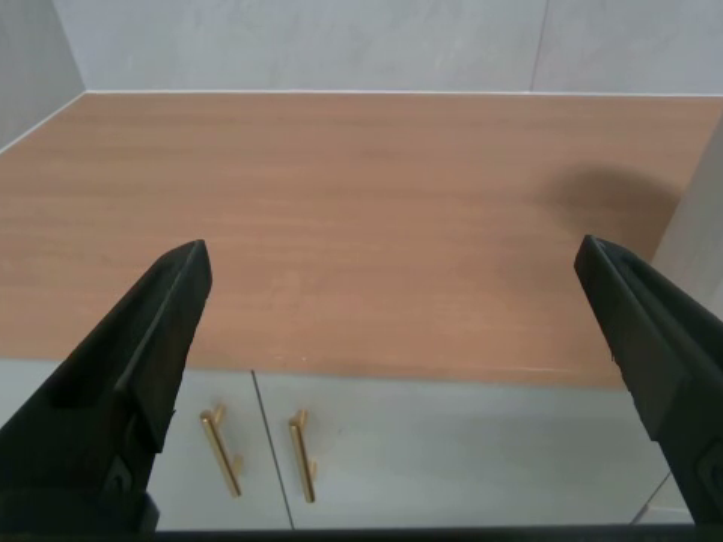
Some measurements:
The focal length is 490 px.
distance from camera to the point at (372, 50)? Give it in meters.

About 0.828 m

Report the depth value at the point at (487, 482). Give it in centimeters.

About 53.8 cm

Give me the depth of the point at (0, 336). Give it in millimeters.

About 411 mm

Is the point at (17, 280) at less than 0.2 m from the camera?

No

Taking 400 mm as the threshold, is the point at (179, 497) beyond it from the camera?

Yes

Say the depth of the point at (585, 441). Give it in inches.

About 18.5 in

